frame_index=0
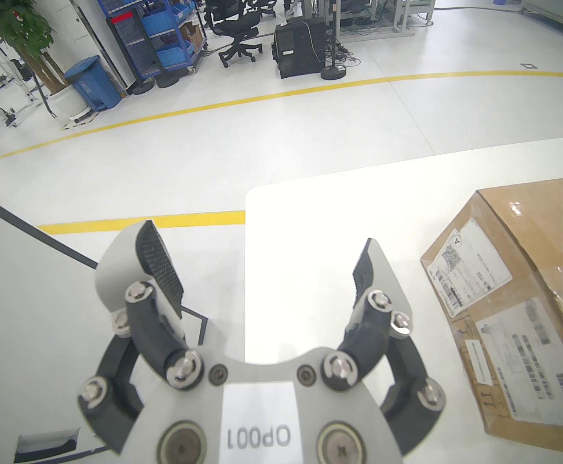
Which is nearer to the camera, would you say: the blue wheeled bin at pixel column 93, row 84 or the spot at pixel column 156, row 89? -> The blue wheeled bin at pixel column 93, row 84, by the look of it.
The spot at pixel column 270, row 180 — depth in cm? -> Estimated at 140 cm.
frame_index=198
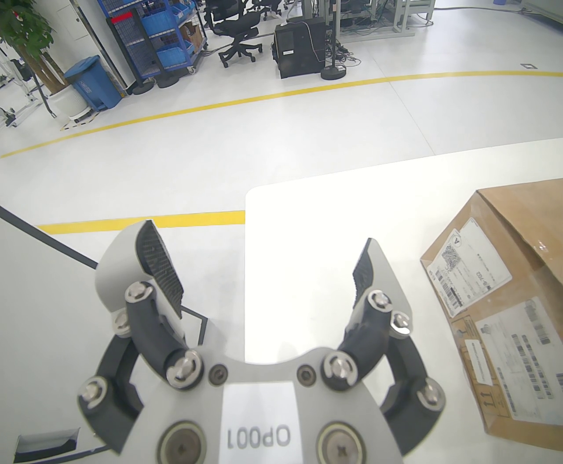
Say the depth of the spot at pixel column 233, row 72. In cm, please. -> I'd estimate 255 cm.
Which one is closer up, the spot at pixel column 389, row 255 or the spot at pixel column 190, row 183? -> The spot at pixel column 389, row 255 is closer to the camera.
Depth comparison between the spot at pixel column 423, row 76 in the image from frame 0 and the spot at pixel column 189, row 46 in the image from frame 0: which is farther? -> The farther one is the spot at pixel column 189, row 46 in the image from frame 0.
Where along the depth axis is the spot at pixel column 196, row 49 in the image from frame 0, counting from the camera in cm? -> It's roughly 282 cm from the lens.
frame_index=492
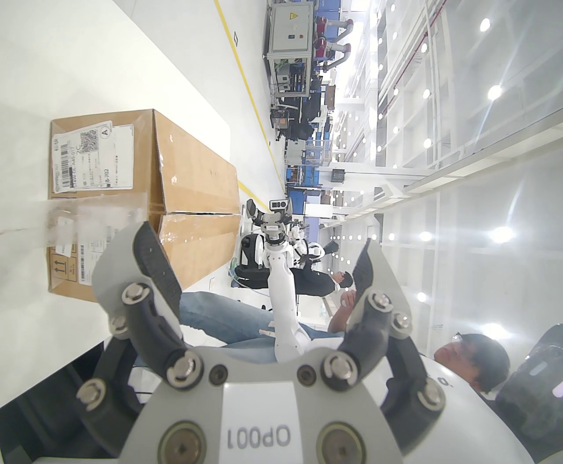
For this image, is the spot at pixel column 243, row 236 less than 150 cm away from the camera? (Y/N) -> N.
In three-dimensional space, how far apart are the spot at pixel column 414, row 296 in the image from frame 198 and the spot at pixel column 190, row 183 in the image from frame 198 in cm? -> The distance is about 150 cm.
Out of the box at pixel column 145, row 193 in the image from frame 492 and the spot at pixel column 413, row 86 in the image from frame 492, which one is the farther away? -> The spot at pixel column 413, row 86 in the image from frame 492 is farther.
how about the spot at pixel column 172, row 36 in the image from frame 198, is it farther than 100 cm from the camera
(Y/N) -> Y.
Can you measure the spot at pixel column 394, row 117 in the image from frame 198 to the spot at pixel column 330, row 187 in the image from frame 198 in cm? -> It's about 154 cm.
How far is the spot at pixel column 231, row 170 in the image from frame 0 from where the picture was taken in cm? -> That's 152 cm.
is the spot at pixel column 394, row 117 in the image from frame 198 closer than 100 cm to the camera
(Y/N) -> N.
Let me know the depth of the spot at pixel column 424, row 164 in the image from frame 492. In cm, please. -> 524 cm.
